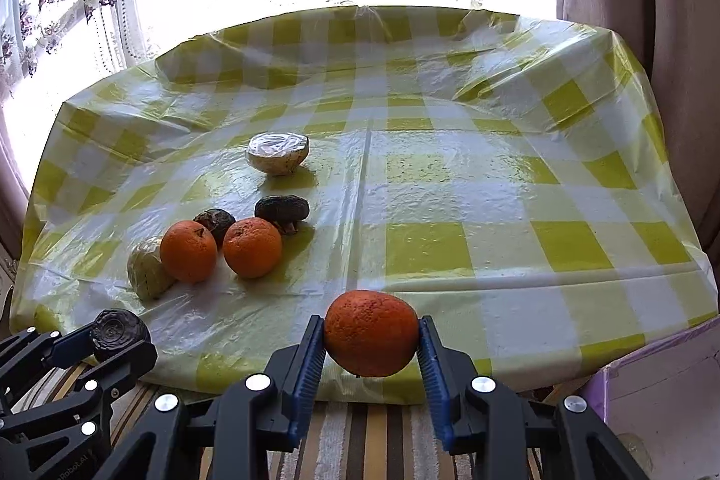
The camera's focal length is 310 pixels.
If the dark round fruit seen at (216, 220) and the orange seen at (370, 329) were towed in a line straight toward the camera, would the orange seen at (370, 329) be in front? Answer: Yes.
Would the dark round fruit seen at (216, 220) have a smaller row number than the orange seen at (370, 329) in an image array where row 0 is the top? Answer: Yes.
Which direction, right or left, is a sideways-moving arm going if it passes over the orange seen at (370, 329) before the dark round fruit seen at (216, 220)? Answer: Left.
When painting this scene from back to front, would the orange seen at (370, 329) be painted before the dark round fruit seen at (216, 220)? Answer: No.
If x runs from the photo's left edge rightward, is the orange seen at (370, 329)'s x minus the dark round fruit seen at (216, 220)'s x negative? Answer: No.
